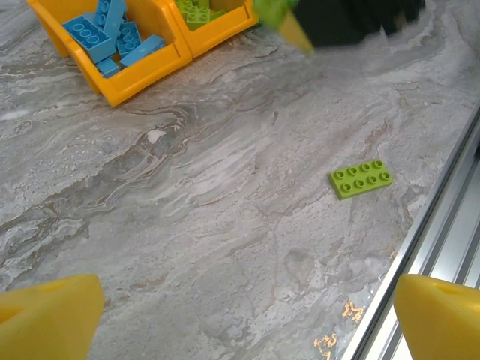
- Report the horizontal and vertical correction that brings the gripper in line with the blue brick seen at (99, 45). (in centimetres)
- 17.3 cm to the left and 6.7 cm up, roughly.
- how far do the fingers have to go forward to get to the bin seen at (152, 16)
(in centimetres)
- 35.2 cm ahead.
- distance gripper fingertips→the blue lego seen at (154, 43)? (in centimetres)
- The blue lego seen at (154, 43) is 37.2 cm away.
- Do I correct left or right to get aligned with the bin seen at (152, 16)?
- Looks like left.
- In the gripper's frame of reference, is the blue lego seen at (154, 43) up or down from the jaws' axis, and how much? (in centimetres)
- The TCP, moving up or down in the gripper frame to center on the blue lego seen at (154, 43), needs to go 6.9 cm up.
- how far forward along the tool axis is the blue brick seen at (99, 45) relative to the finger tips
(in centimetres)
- Estimated 30.4 cm.
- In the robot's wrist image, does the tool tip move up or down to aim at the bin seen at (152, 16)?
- Needs to go up.
